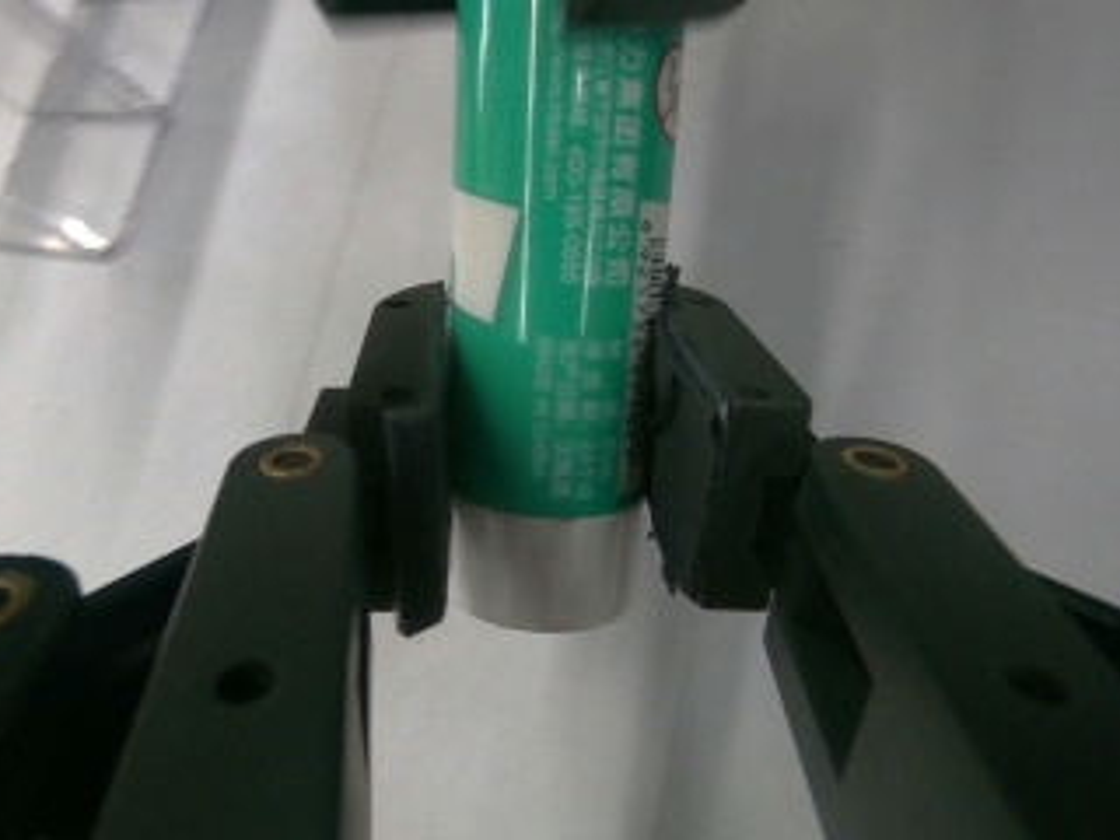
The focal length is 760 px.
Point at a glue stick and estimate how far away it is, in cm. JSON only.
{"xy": [568, 89], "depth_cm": 8.1}
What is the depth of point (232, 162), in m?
0.20
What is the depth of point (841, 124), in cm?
14.3
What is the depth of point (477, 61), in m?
0.08
